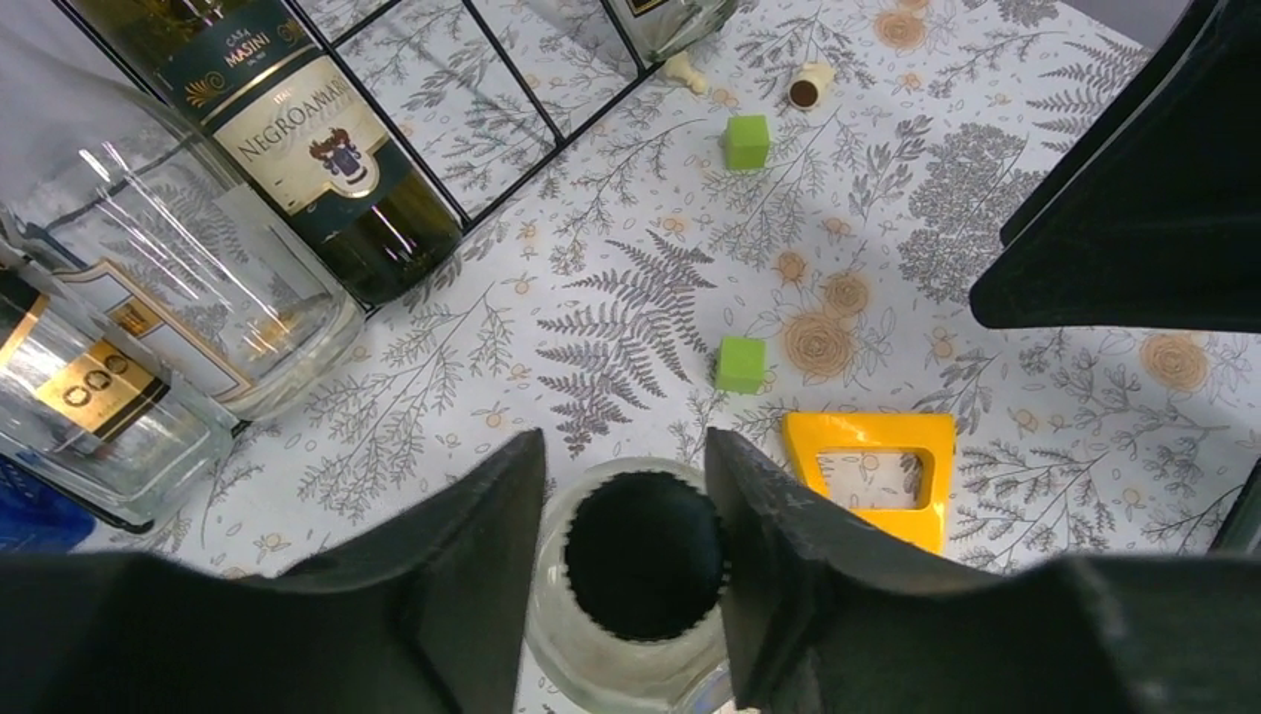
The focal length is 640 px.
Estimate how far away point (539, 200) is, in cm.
43.4
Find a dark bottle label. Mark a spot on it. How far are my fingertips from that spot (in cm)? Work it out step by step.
Where the fingertips would meet: pixel (624, 444), depth ≈ 14.9 cm
Dark bottle label: pixel (252, 78), depth ≈ 29.3 cm
Ahead = object depth - fingertip depth = 29.3 - 14.9 = 14.4 cm
Right of the fingertips ≈ -17.5 cm
Down from the fingertips ≈ -15.1 cm
Total distance = √(ahead² + right² + down²) = √(14.4² + (-17.5)² + (-15.1)²) = 27.2 cm
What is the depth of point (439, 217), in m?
0.362
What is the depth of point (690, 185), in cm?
43.8
